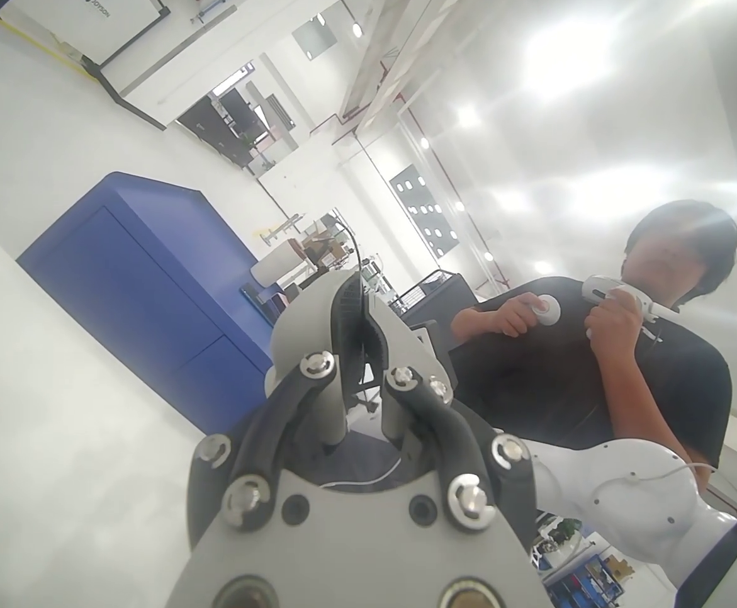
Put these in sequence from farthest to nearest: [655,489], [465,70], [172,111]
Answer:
[465,70] > [172,111] > [655,489]

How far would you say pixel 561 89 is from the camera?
4.150m

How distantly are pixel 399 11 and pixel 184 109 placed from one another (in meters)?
3.989

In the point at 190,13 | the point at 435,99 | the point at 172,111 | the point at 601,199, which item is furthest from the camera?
the point at 435,99

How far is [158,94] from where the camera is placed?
3563 millimetres

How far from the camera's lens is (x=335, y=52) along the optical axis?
223.31 inches

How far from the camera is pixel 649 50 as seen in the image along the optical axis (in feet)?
10.244

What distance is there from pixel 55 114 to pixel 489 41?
565.2 centimetres

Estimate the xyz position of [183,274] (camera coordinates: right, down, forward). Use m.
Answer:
(-0.324, -0.051, 0.513)

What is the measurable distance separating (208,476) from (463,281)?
7.088 ft

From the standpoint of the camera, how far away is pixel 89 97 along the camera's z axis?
2685mm

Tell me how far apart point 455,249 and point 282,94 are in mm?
5130

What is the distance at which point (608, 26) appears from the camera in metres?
3.288

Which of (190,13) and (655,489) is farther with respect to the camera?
(190,13)

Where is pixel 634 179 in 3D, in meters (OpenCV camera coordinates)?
(3.820, -1.792, 4.109)

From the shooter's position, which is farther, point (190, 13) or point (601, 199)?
point (601, 199)

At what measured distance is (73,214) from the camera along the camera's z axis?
0.441 meters

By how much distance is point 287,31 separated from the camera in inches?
149.99

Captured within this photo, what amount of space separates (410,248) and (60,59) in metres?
6.468

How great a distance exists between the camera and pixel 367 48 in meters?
5.350

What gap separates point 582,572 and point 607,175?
24.961 feet

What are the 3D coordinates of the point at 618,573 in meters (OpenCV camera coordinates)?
(5.318, 5.730, 5.812)

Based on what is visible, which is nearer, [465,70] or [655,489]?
[655,489]
